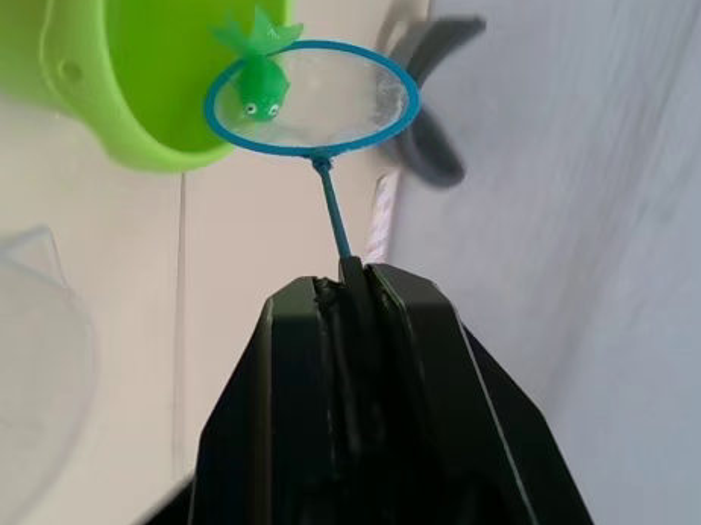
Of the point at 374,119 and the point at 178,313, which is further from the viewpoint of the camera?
the point at 178,313

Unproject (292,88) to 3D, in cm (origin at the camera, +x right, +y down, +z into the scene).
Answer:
(-2.2, -6.5, 22.2)

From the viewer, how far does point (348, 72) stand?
0.226 meters

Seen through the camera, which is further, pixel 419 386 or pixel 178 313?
pixel 178 313

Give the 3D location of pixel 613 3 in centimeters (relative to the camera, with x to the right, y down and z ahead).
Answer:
(24.9, -24.6, 57.8)

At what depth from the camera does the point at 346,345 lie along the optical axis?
7.5 centimetres

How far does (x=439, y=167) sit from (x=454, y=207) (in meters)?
0.064

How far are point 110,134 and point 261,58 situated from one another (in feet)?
0.253

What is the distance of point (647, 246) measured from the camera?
0.697 m

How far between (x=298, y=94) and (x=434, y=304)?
163 mm

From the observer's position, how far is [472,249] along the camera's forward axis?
695 millimetres

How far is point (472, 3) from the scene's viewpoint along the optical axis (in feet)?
1.867

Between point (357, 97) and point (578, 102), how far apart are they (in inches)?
19.16

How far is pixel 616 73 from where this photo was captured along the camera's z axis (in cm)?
61.0

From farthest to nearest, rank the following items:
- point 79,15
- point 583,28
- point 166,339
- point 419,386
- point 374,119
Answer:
1. point 583,28
2. point 166,339
3. point 374,119
4. point 79,15
5. point 419,386

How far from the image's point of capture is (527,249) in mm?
729

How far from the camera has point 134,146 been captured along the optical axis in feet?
0.557

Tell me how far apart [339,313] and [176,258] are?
27.9 centimetres

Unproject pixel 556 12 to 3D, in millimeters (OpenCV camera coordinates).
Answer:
(200, -244, 591)

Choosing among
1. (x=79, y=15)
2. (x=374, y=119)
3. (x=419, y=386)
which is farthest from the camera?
(x=374, y=119)

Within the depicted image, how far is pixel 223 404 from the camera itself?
65mm

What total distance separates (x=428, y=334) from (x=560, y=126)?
0.635 meters

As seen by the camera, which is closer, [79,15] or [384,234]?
[79,15]
